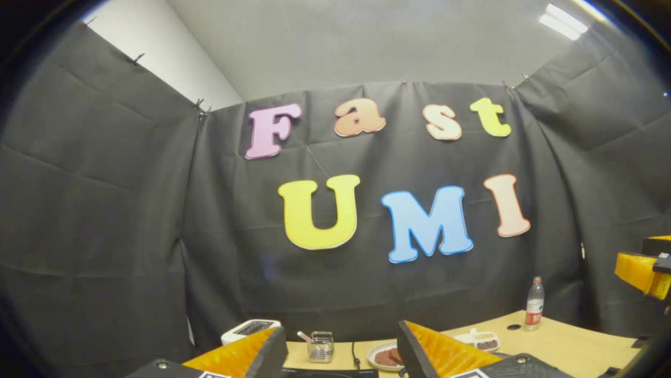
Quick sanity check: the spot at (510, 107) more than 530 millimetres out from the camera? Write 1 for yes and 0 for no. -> 1
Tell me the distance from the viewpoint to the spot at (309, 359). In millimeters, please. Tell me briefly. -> About 621 millimetres.
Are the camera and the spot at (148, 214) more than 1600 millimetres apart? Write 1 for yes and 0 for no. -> 0
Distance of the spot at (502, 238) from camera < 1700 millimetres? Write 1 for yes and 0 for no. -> 1
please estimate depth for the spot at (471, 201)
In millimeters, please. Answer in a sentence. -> It's 952 millimetres away.
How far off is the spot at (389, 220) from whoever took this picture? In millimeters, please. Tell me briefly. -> Looks like 972 millimetres.
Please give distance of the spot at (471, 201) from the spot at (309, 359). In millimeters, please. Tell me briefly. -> Straight line: 1001 millimetres.
